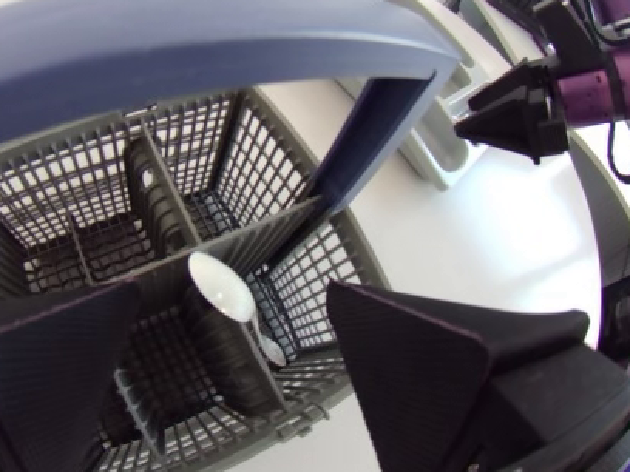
Prompt: Of the spot at (x=494, y=204) and the spot at (x=355, y=306), which sits deeper in the scene? Tell me briefly.
Response: The spot at (x=494, y=204), I'd say.

Prompt: Of the spot at (x=334, y=446) and the spot at (x=379, y=381), which sits deeper in the scene? Tell me briefly.
Response: The spot at (x=334, y=446), I'd say.

Prompt: Of the spot at (x=212, y=309) and the spot at (x=286, y=326), which sits deeper in the scene? Tell me briefly.
Response: The spot at (x=286, y=326), I'd say.

Prompt: In this picture, how far from the camera is the spot at (x=125, y=114)? Tell me briefly.
Response: About 0.132 m from the camera.

Prompt: How far is it from the spot at (x=355, y=306) over to the spot at (x=379, y=381)? Answer in a sentence.
Response: My estimate is 0.022 m.

Prompt: Length of the straight line joining the spot at (x=125, y=114) and the spot at (x=494, y=204)? Answer in a sentence.
Response: It's about 0.414 m.

Prompt: Estimate the real-world distance between the spot at (x=286, y=326) and the spot at (x=212, y=309). Tell me briefly.
Response: 0.102 m

